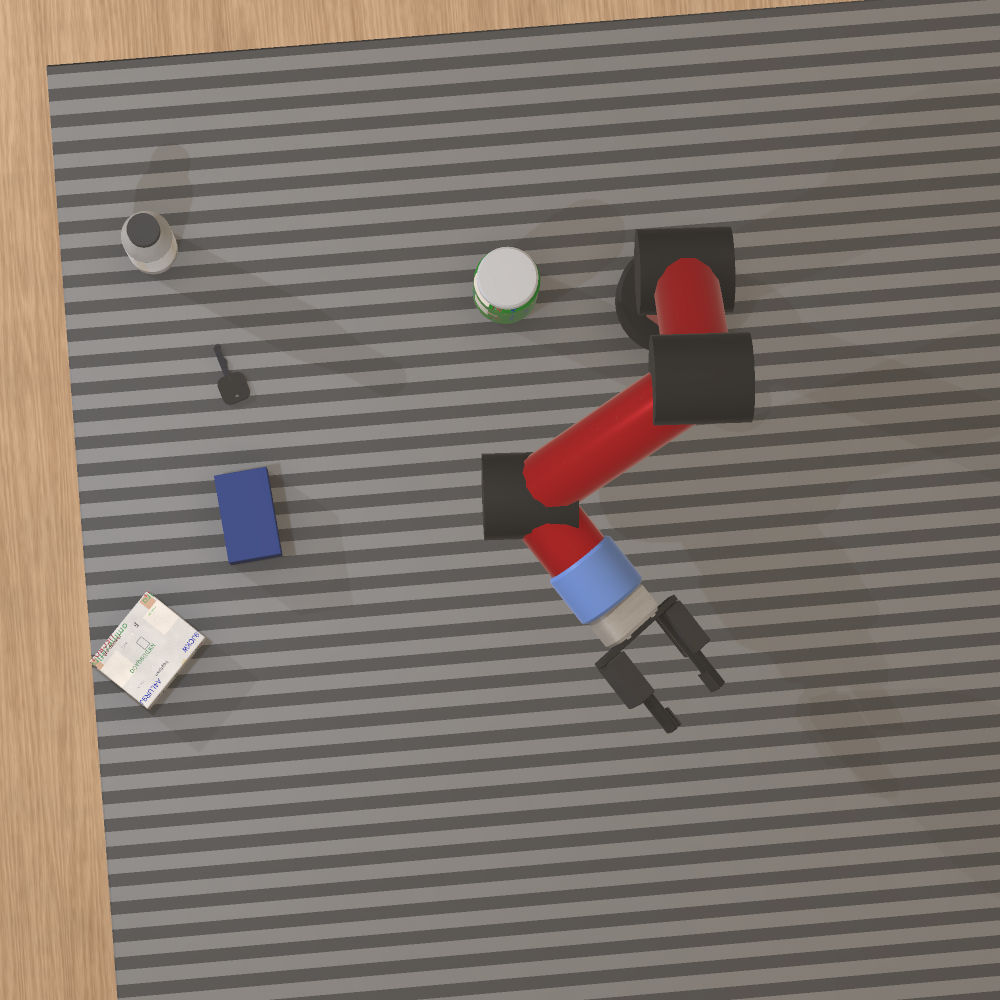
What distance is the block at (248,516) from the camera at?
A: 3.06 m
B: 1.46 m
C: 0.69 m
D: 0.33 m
A
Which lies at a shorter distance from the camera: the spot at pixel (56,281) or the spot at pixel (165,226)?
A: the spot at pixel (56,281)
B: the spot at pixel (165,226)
B
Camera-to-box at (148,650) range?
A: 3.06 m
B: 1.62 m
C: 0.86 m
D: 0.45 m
A
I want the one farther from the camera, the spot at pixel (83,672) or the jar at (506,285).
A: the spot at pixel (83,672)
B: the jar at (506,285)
A
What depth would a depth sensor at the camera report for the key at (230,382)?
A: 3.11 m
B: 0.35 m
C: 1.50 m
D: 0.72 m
A
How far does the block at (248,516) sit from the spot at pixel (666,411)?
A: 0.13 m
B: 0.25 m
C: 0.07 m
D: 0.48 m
D
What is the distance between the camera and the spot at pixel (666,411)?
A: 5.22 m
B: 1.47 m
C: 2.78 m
C
